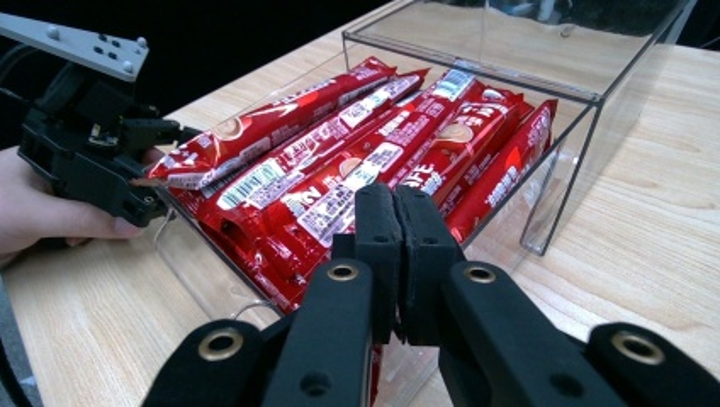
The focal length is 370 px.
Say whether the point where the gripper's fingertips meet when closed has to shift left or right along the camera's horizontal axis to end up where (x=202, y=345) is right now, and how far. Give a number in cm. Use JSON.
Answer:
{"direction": "left", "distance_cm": 3.4}

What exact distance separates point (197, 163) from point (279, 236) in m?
0.069

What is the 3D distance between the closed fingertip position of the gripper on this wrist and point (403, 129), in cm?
6.7

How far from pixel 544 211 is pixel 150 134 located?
0.909 ft

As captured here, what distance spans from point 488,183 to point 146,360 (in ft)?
0.724

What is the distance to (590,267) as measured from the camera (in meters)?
0.222

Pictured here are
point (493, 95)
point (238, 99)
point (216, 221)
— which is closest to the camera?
point (216, 221)

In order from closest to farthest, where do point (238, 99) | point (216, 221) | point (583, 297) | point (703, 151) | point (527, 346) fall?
point (527, 346), point (216, 221), point (583, 297), point (703, 151), point (238, 99)

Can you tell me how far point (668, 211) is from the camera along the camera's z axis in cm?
24.4

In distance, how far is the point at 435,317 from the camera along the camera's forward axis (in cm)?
8.3

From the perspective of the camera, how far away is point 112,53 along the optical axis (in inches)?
8.33

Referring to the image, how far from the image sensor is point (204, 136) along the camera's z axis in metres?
0.171

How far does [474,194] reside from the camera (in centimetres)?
12.9

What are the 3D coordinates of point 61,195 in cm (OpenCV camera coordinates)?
(-19.3, -0.6, 23.8)

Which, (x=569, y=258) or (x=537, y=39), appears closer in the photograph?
(x=569, y=258)

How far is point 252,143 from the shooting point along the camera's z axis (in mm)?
175

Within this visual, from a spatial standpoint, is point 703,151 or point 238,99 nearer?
point 703,151

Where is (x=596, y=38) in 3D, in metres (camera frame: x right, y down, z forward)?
(0.195, -0.136, 0.298)

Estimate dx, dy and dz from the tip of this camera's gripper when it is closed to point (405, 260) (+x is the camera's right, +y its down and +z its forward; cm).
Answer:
(0.2, 0.5, -2.7)

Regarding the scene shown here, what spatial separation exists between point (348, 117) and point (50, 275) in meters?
0.261

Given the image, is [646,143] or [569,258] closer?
[569,258]

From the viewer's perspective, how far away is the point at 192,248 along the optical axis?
280 millimetres

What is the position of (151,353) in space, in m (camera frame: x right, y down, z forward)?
(-0.126, 0.091, 0.223)

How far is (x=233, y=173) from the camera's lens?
0.593 ft

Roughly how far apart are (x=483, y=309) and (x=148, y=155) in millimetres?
292

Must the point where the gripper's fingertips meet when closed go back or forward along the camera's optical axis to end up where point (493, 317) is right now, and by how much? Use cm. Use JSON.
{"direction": "back", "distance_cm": 5.1}

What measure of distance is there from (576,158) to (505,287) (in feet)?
0.450
